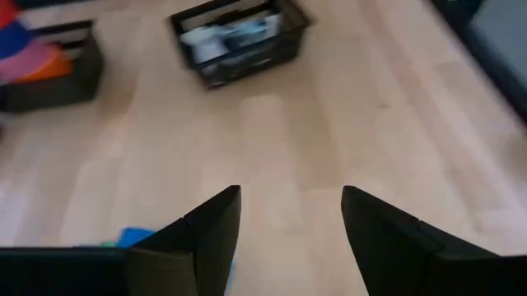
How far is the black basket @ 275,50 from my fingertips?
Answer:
252 mm
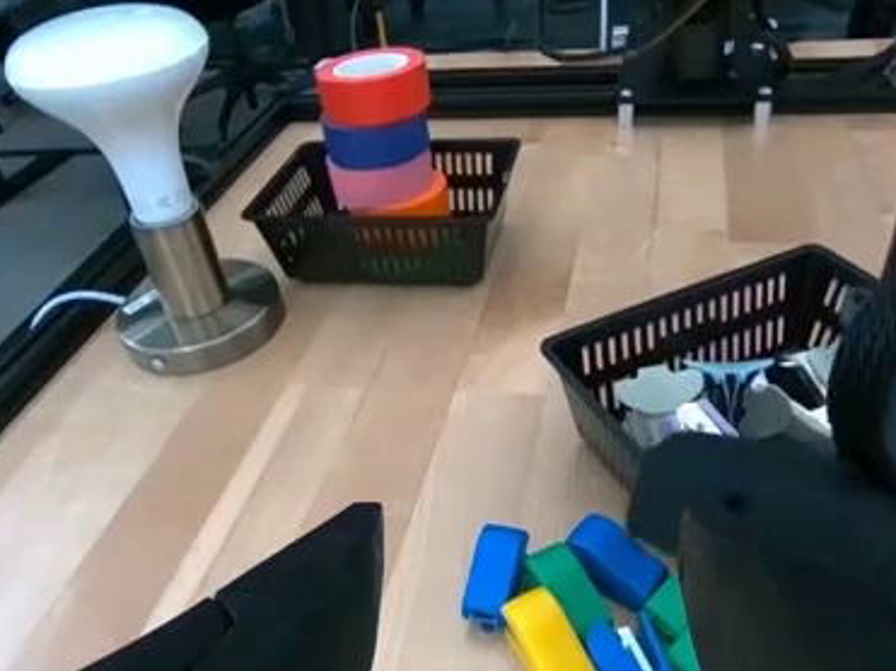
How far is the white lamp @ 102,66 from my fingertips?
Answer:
345 mm
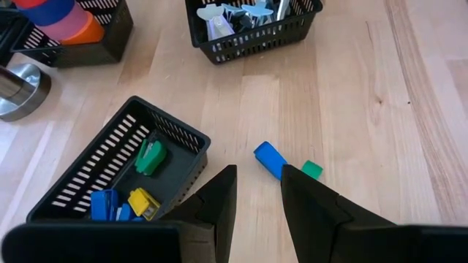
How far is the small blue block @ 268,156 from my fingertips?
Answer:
132 mm
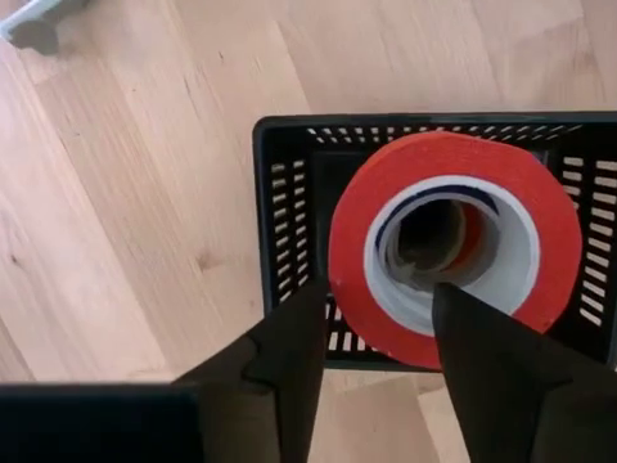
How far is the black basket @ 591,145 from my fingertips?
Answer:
127 mm
